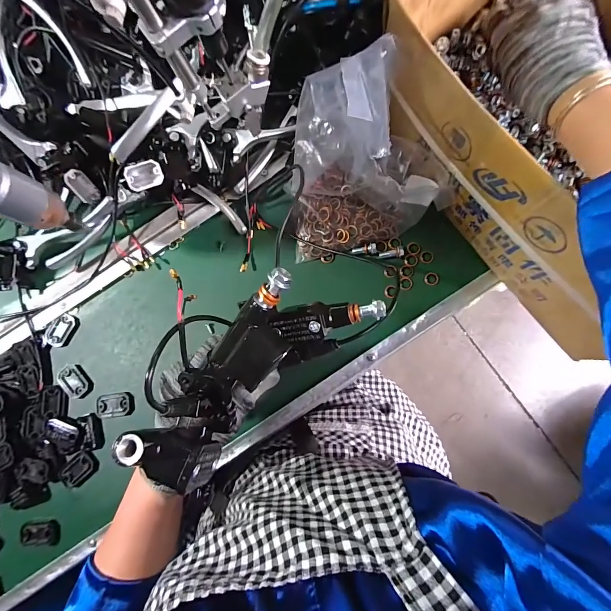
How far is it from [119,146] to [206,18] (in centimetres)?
20.5

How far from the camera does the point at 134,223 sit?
0.445 metres

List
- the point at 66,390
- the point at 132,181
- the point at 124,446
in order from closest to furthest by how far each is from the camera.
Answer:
the point at 124,446 < the point at 132,181 < the point at 66,390

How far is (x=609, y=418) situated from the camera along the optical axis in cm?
20.5

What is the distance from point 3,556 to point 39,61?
1.955ft

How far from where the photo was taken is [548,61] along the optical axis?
0.308 meters

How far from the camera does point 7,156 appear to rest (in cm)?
41.4

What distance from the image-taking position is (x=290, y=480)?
0.294m

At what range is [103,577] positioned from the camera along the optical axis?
0.946 ft

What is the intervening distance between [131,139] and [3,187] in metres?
0.147

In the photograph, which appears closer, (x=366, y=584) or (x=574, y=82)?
(x=366, y=584)

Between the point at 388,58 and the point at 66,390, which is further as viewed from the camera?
the point at 66,390

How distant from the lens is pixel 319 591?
0.683ft

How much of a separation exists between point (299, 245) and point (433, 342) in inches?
33.38

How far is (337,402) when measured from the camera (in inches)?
20.29

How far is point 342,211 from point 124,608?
0.429m

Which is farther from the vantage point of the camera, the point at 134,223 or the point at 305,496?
the point at 134,223

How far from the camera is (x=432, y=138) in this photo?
1.103ft

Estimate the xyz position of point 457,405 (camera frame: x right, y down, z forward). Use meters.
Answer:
(0.491, 0.324, 1.124)

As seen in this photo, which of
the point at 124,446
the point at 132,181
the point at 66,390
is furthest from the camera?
the point at 66,390

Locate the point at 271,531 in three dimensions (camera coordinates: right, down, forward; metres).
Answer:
(-0.024, 0.160, 0.244)

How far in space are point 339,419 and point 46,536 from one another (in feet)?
1.224

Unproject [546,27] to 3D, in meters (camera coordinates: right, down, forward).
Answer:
(0.211, -0.243, 0.303)
